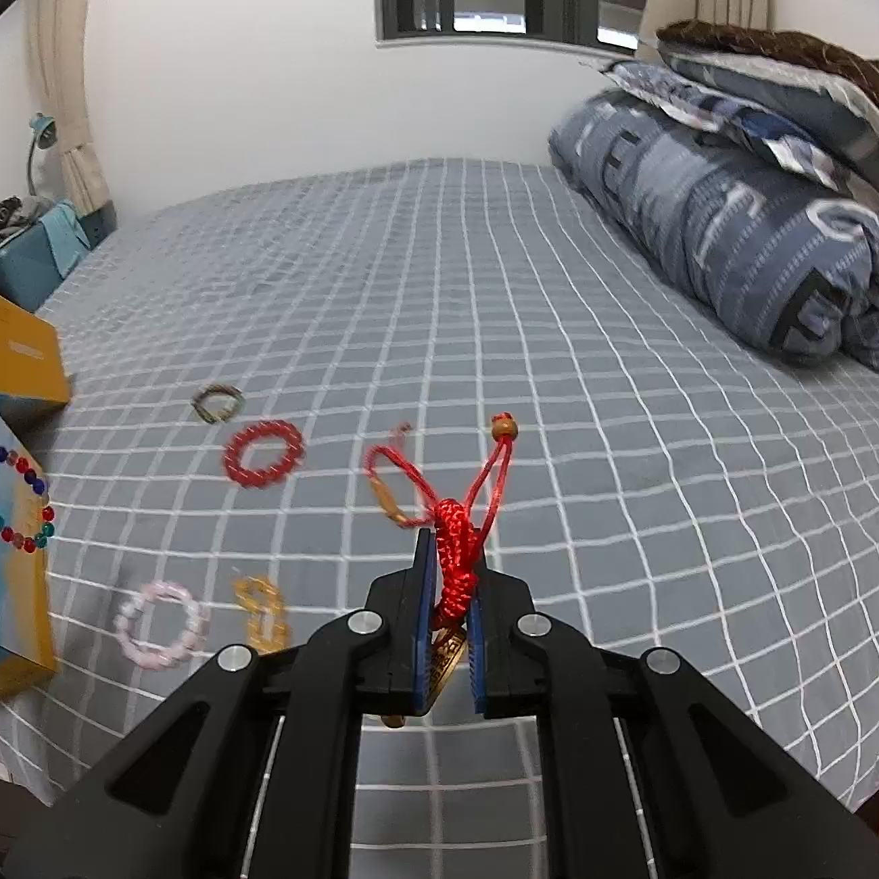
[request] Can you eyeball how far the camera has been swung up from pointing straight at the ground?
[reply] 45 deg
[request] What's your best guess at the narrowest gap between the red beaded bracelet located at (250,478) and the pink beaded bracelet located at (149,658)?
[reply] 9.6 cm
